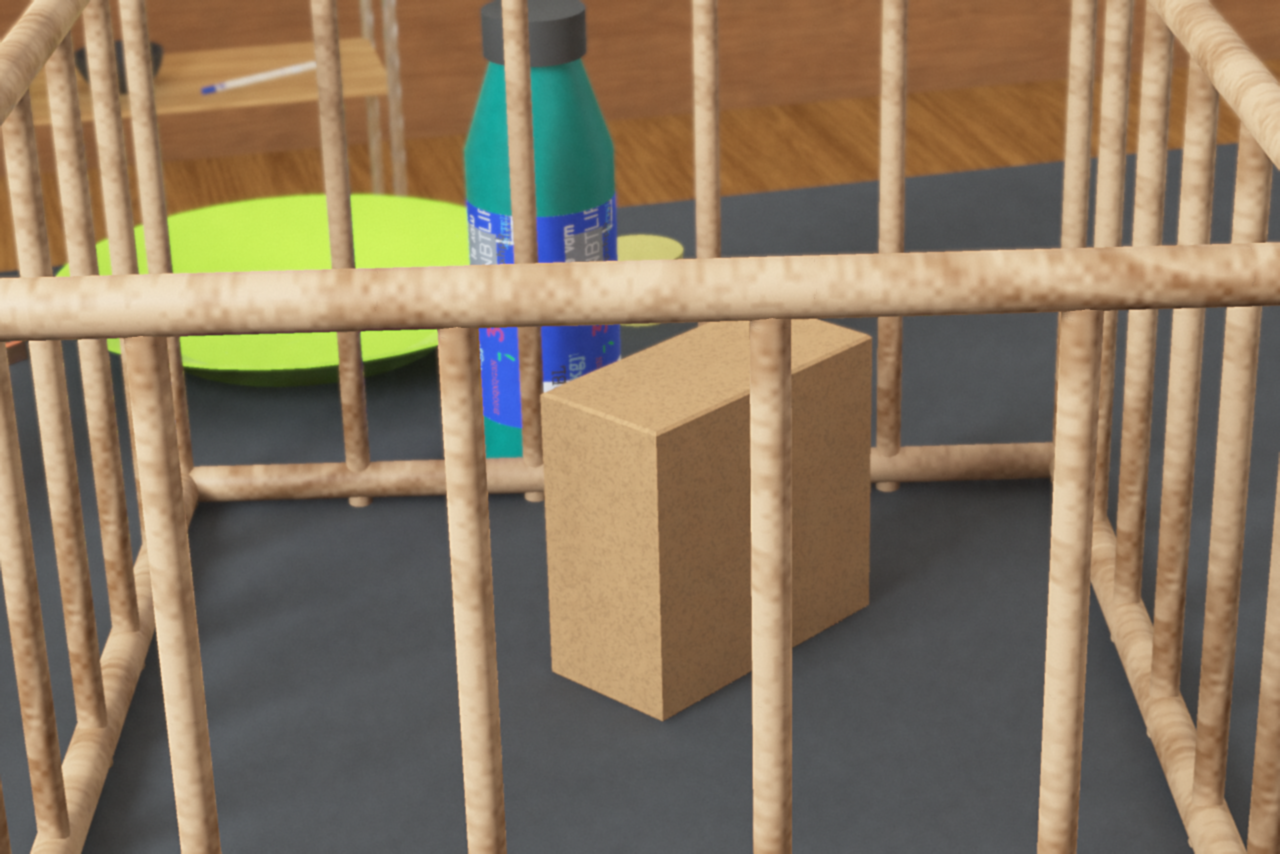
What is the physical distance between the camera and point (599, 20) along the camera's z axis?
4191 mm

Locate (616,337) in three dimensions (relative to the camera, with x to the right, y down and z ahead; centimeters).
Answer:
(-0.7, -2.7, 77.0)

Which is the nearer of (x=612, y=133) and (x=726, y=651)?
(x=726, y=651)

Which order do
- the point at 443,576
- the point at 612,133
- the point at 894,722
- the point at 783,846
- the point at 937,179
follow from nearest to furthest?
the point at 783,846, the point at 894,722, the point at 443,576, the point at 937,179, the point at 612,133

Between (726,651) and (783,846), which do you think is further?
(726,651)

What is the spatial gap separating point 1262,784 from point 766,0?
3806 millimetres

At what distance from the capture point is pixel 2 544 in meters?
0.544

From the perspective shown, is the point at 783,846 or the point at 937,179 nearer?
the point at 783,846

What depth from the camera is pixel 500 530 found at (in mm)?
737

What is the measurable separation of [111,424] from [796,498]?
0.563 feet

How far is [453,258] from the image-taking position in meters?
0.914

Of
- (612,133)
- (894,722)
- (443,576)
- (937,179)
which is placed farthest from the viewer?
(612,133)

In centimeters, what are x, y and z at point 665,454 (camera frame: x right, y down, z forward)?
(0.6, 0.6, 60.9)

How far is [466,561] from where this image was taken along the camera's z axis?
439mm

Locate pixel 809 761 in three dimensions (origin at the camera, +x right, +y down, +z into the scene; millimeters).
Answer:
(40, 80, 618)

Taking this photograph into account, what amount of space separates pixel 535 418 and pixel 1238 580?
25.1 cm

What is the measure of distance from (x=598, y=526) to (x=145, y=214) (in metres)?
0.176

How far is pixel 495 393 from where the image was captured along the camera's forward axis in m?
0.767

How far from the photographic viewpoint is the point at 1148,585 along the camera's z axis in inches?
27.43

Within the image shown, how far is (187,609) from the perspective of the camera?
1.454 ft

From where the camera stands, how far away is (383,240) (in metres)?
0.933

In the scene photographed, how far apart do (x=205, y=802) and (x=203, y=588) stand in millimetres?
255

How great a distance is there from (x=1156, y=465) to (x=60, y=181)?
336 mm
